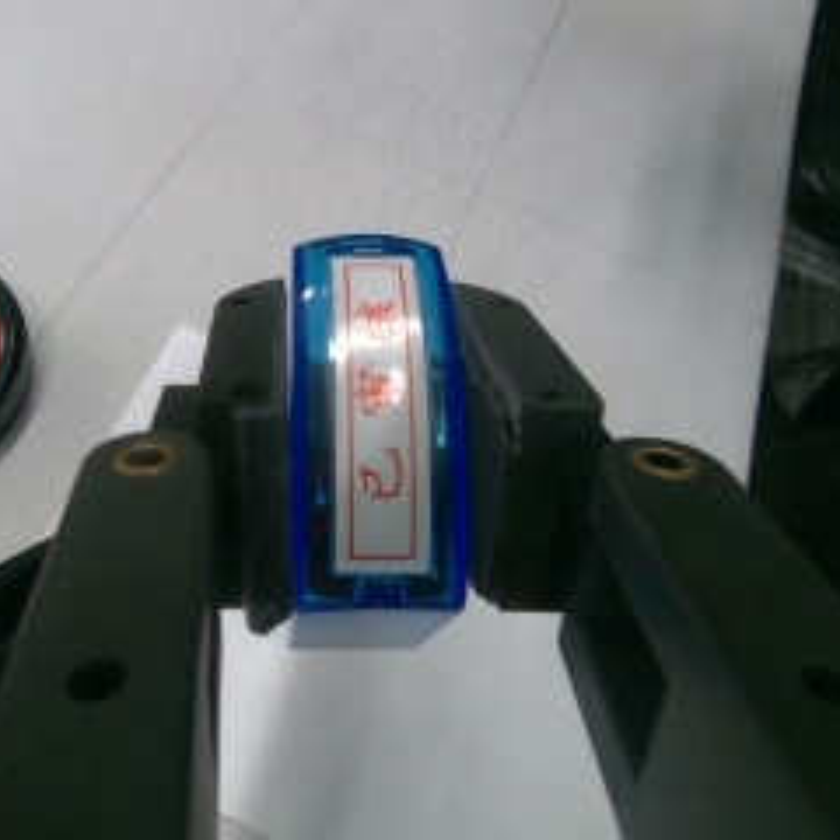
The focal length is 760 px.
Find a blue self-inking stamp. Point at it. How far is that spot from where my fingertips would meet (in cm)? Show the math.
Where the fingertips would meet: pixel (344, 387), depth ~ 10.8 cm
Blue self-inking stamp: pixel (379, 519), depth ~ 8.5 cm
Ahead = object depth - fingertip depth = 8.5 - 10.8 = -2.3 cm
Right of the fingertips ~ 0.3 cm
Down from the fingertips ~ 1.6 cm
Straight-line distance = sqrt(ahead**2 + right**2 + down**2) = sqrt((-2.3)**2 + 0.3**2 + 1.6**2) = 2.8 cm
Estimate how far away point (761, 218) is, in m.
0.28
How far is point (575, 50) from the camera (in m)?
0.31
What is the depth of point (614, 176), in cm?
27.6
